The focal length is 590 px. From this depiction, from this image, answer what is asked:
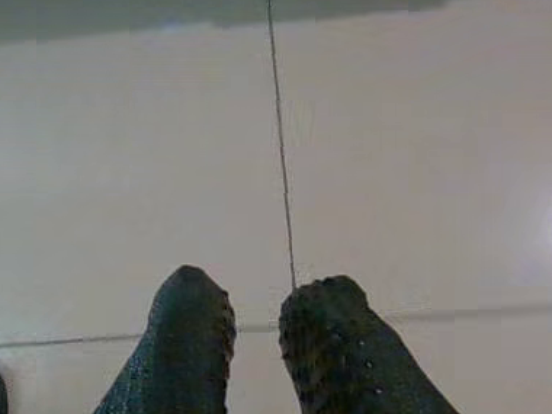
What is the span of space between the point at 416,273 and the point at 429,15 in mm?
330

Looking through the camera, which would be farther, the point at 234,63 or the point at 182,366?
the point at 234,63

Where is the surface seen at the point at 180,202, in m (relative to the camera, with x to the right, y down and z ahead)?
(-0.115, -0.004, 0.691)

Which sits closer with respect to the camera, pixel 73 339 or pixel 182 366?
pixel 182 366

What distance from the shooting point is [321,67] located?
29.04 inches

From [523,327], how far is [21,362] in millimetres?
565

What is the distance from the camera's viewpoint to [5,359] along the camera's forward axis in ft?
2.101

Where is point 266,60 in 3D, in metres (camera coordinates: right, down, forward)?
(-0.014, -0.180, 0.741)

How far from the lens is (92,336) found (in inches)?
25.51

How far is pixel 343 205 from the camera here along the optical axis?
0.687 metres

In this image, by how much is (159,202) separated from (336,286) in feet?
2.028

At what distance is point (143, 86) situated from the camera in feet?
2.427

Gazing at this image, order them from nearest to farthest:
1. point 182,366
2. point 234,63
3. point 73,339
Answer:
point 182,366
point 73,339
point 234,63

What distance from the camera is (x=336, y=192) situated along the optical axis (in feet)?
2.270

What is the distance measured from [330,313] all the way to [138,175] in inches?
25.45

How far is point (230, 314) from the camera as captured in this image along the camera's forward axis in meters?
0.090

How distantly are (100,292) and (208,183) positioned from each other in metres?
0.181

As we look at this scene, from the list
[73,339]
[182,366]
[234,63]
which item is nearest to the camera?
[182,366]

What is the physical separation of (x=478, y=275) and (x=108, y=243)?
0.425m

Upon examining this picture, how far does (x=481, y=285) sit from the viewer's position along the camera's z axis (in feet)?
2.164

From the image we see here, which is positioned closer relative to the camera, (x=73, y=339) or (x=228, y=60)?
(x=73, y=339)

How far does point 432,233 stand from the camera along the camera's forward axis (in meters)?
0.676

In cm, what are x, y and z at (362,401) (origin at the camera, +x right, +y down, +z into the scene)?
(1.0, 2.3, 6.9)
